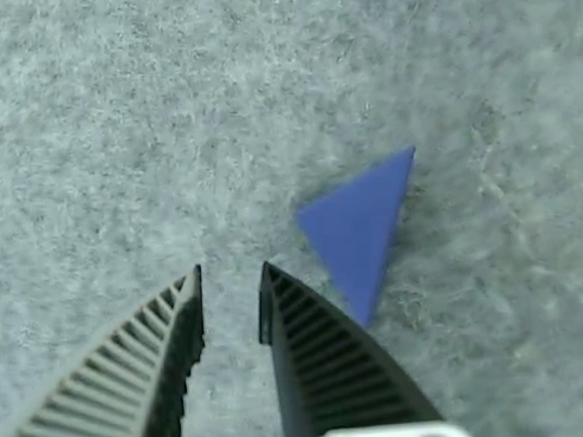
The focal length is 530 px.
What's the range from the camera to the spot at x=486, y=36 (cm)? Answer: I'd estimate 20.9cm.
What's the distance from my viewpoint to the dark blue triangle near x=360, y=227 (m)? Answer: About 0.187m.
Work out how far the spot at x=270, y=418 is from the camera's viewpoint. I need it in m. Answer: I'd say 0.190m.
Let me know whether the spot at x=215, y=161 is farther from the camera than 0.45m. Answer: no
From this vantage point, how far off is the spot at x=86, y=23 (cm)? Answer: The spot at x=86, y=23 sits about 20.0cm away.
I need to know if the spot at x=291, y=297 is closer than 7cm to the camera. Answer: no
